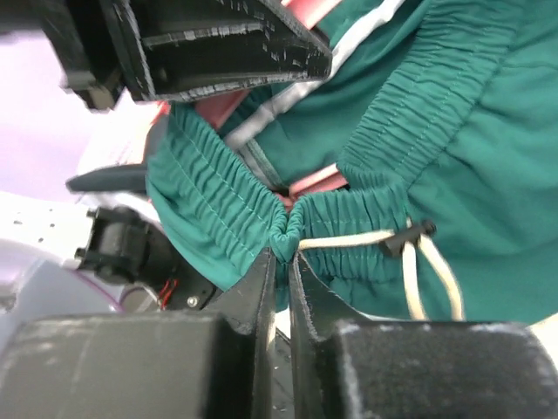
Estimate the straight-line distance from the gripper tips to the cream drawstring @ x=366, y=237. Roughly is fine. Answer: From the fingertips, the distance to the cream drawstring @ x=366, y=237 comes to 4 cm.
